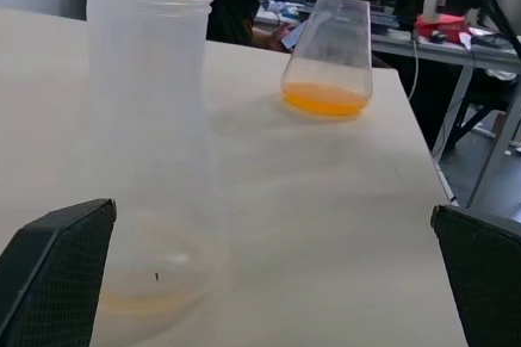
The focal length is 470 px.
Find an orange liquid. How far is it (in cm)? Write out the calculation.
Position in the image: (315, 98)
Endpoints: (284, 94), (365, 106)
Apparent span = √((365 - 284)² + (106 - 94)²) = 82 px
Actual span ≈ 7.9 cm
Distance = focal length × actual span / apparent span = 470 × 7.9 / 82 = 45.3 cm
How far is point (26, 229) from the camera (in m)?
0.076
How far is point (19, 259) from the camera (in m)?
0.068
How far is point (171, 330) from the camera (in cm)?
18.7
